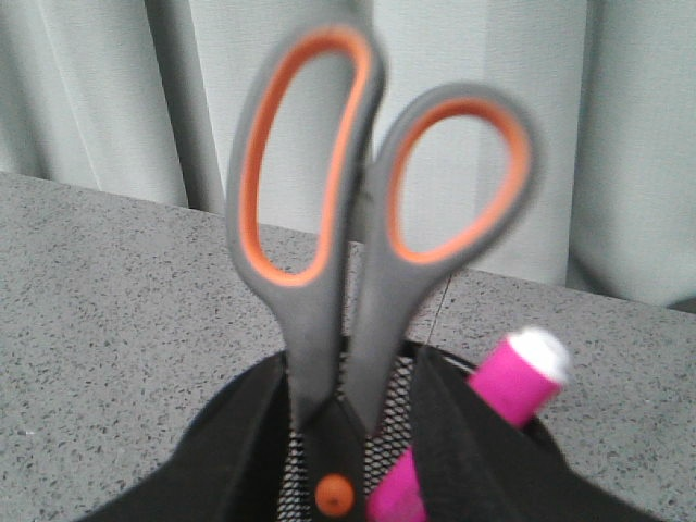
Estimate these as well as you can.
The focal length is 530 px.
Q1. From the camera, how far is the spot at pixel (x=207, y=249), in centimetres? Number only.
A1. 37.0

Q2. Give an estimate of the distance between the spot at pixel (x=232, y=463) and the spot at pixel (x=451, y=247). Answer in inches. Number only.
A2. 2.7

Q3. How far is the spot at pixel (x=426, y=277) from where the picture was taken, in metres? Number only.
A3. 0.113

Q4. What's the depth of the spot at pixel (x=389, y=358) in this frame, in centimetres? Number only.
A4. 10.9

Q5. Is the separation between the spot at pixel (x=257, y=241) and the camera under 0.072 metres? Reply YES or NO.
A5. NO

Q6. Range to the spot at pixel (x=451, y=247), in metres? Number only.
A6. 0.123

